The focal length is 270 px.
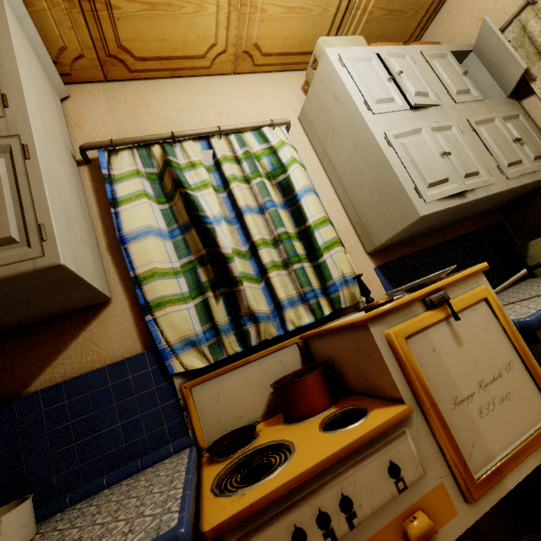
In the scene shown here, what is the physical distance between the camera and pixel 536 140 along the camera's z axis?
1709mm

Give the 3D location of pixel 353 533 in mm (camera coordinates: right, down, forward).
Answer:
(206, 653, 670)

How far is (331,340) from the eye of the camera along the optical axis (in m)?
1.12

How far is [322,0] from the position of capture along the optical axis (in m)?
1.73

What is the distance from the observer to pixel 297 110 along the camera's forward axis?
200cm

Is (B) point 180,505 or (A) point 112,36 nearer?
(B) point 180,505

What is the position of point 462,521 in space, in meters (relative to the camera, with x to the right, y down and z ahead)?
(0.52, 0.69, 0.74)

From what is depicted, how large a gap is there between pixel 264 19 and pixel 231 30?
22 cm

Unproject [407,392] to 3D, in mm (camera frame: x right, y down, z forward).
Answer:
(417, 371, 821)

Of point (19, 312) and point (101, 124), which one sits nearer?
point (19, 312)

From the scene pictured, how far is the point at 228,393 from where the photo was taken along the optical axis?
123cm

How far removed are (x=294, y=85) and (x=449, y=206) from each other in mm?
1495

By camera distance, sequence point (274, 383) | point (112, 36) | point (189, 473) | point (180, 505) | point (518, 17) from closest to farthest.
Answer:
point (180, 505)
point (189, 473)
point (274, 383)
point (112, 36)
point (518, 17)

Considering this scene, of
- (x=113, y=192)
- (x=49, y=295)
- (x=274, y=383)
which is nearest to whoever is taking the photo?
(x=49, y=295)

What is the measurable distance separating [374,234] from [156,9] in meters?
1.72

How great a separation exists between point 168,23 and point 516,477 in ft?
8.28

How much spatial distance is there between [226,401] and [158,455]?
0.33 m

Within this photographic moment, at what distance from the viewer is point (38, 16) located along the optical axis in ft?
4.31

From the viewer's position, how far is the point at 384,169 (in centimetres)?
141

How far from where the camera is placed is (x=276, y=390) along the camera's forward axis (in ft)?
3.63

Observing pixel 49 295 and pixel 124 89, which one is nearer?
pixel 49 295

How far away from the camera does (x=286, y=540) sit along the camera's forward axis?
0.62m

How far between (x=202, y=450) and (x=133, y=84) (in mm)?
2117
